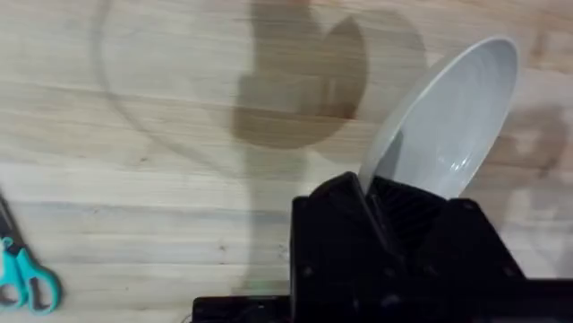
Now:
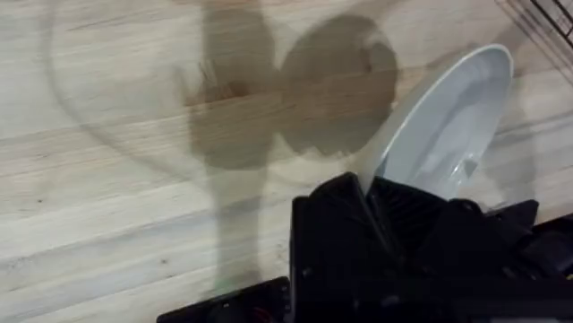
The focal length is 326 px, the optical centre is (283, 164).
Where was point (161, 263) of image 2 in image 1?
[219, 248]
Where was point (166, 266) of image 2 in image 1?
[222, 253]
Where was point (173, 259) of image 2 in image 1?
[230, 248]
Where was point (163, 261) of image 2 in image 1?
[221, 247]
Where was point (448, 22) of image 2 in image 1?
[546, 106]
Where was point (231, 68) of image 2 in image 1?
[347, 92]
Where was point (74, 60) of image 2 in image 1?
[223, 47]
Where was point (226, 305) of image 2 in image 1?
[260, 306]
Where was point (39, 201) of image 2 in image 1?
[143, 160]
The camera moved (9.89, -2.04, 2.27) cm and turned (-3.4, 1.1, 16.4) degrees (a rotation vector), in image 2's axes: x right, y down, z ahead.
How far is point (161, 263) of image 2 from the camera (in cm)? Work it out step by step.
Match in image 1: (219, 248)
Lens distortion: small
Without the rotation = (219, 248) rotated by (3.4, -1.1, -16.4) degrees = (237, 243)
Disparity in x = 237 − 161 = 76 px
Pixels from centre = 237 − 283 = -46 px
Depth = (focal length × move right − pixels from centre × move ahead) / disparity = (326 × 9.89 − (-46) × 2.27) / 76 = (3224.14 − (-104.42)) / 76 = 3328.56 / 76 = 43.8 cm
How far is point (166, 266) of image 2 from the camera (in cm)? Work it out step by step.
Match in image 1: (222, 253)
Lens distortion: small
Without the rotation = (222, 253) rotated by (3.4, -1.1, -16.4) degrees = (241, 247)
Disparity in x = 241 − 166 = 75 px
Pixels from centre = 241 − 283 = -42 px
Depth = (focal length × move right − pixels from centre × move ahead) / disparity = (326 × 9.89 − (-42) × 2.27) / 75 = (3224.14 − (-95.34)) / 75 = 3319.48 / 75 = 44.3 cm
